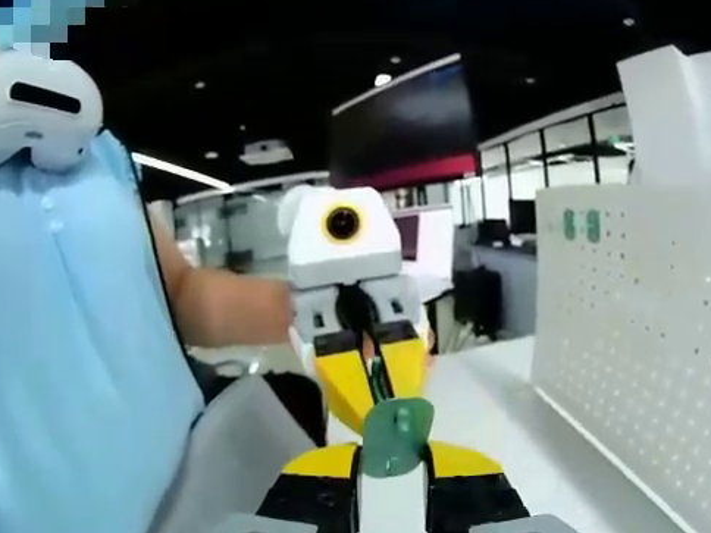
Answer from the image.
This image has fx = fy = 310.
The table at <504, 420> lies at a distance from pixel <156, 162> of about 16.1 feet.
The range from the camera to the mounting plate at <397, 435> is 0.3 feet.
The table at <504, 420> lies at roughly 1.4 feet from the camera.
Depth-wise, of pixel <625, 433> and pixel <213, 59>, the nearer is pixel <625, 433>.
